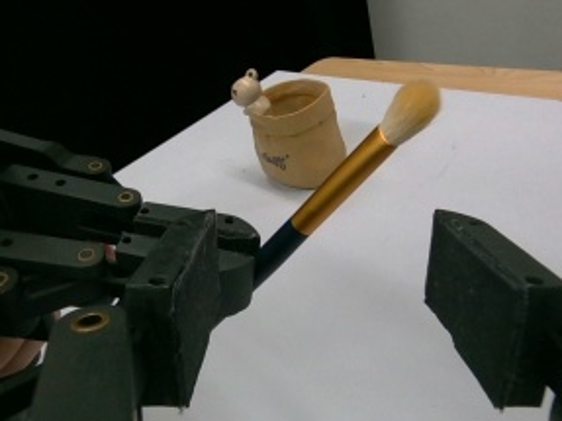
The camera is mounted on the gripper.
> What is the depth value of the surface at [343, 47]?
1489 millimetres
> Kindly provide the distance between the surface at [343, 47] and the surface at [322, 255].
1332 millimetres
> The surface at [24, 280] and the surface at [443, 141]: how much farther off is the second one?
264 millimetres
> Looking at this photo, what's the depth of the surface at [44, 294]?
117 millimetres
> Depth to the surface at [322, 255], please.
316 millimetres
> The surface at [241, 324] and the surface at [386, 75]: which of them is farther from the lens?
the surface at [386, 75]
